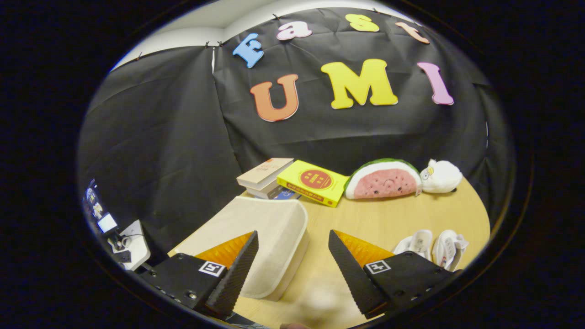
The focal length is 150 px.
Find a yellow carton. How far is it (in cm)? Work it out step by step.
Location: (305, 178)
Opposite edges: (281, 171), (343, 193)
Apparent size = sqrt((343 - 281)**2 + (193 - 171)**2) = 66 px
Real size ~ 26.8 cm
Distance from the camera = focal length * real size / apparent size = 150 * 26.8 / 66 = 60.9 cm
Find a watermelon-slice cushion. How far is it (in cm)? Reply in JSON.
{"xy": [386, 178], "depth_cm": 44.0}
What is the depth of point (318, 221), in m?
0.45
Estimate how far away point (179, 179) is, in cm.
68.3
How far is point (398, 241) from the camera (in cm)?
27.4
